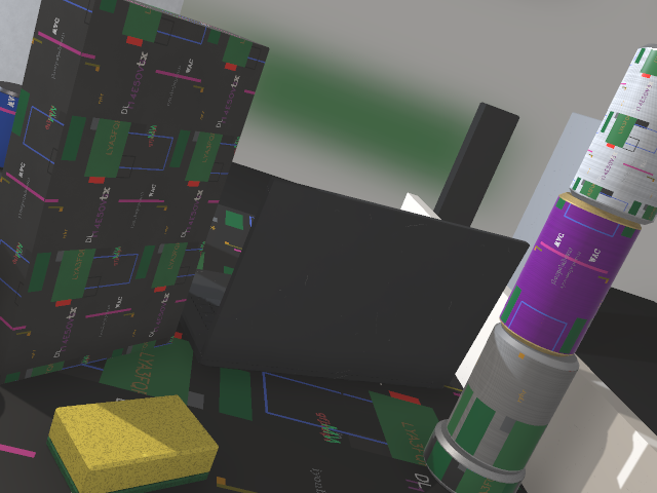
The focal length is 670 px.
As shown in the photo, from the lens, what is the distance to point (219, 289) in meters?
0.771

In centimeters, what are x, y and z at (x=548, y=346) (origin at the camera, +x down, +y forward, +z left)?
(8.0, 54.2, -17.5)

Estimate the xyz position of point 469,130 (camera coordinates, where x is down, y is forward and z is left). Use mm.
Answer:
(-324, 1898, -395)

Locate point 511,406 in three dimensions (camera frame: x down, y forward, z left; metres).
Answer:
(0.130, 0.551, -0.148)

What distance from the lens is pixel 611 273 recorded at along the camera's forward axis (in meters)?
0.531

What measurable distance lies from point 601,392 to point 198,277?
1.448 feet

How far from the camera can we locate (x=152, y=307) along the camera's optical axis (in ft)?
1.927

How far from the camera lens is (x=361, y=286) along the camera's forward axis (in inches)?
25.33

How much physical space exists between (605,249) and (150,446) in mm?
362

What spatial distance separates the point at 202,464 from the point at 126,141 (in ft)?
0.777

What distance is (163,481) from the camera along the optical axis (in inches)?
17.63

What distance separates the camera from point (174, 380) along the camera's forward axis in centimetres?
57.9

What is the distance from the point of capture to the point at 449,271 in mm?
679

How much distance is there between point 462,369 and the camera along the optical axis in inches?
32.06

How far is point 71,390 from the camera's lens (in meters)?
0.510

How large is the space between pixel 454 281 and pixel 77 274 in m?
0.372
